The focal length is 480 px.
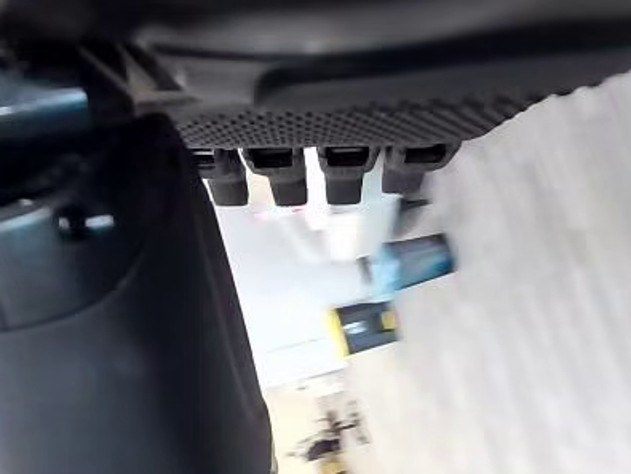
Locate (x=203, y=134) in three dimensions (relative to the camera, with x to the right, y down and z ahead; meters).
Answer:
(-0.019, -0.017, 0.082)

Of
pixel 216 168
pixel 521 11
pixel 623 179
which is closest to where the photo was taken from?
pixel 521 11

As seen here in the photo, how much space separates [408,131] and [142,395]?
6.4 centimetres

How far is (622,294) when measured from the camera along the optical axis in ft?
3.711

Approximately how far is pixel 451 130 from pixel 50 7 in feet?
0.215

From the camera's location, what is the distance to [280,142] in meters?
0.089

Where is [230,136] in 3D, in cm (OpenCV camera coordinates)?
(-1.5, -1.8, 8.5)

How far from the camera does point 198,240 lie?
0.222ft

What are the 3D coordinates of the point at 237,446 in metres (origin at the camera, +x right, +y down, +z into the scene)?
(-0.012, 0.032, 0.071)

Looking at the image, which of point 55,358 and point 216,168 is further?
point 216,168

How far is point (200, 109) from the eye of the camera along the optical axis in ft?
0.212

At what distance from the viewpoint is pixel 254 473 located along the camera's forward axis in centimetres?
7.4

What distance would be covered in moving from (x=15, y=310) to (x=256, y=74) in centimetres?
3.9

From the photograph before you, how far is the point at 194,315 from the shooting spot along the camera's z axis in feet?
0.214

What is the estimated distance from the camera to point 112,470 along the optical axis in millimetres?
59

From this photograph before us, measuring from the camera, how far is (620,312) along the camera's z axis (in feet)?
3.751

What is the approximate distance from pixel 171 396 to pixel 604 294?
1.341 m

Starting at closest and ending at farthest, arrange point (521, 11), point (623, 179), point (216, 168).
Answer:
point (521, 11), point (216, 168), point (623, 179)

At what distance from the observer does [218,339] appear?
69 mm

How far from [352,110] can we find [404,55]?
0.031 m

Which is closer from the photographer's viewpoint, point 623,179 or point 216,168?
point 216,168

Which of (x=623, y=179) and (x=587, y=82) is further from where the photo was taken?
(x=623, y=179)

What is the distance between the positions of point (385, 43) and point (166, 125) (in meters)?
0.030
